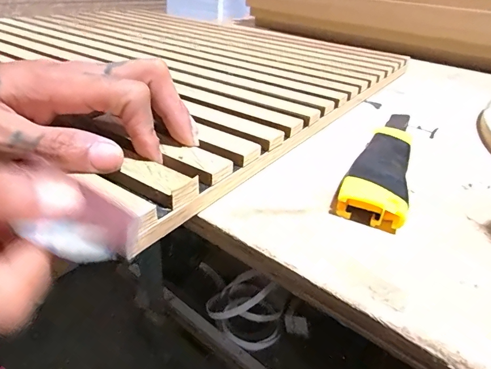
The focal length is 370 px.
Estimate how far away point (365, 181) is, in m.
0.253
